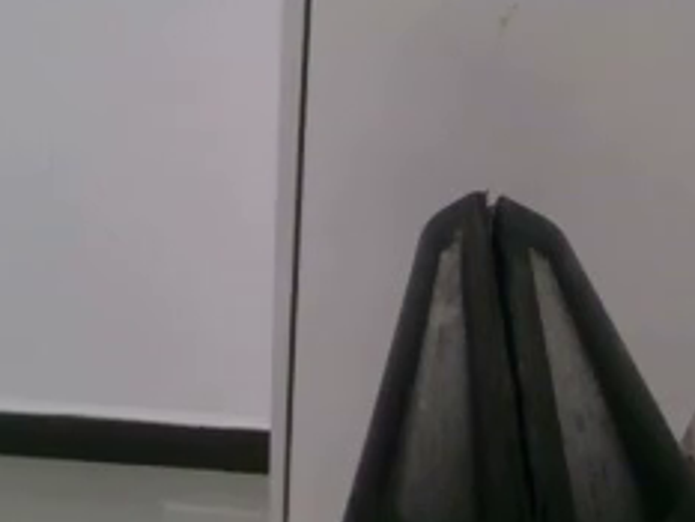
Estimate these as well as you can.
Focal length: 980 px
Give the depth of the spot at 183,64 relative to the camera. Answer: 72.8 centimeters
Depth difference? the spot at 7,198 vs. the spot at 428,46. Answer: 42.1 centimeters
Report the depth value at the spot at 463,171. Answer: 44.0 centimeters
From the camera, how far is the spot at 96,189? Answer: 80.9 centimeters
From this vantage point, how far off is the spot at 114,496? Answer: 100.5 centimeters
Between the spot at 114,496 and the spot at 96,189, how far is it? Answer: 35.7 centimeters
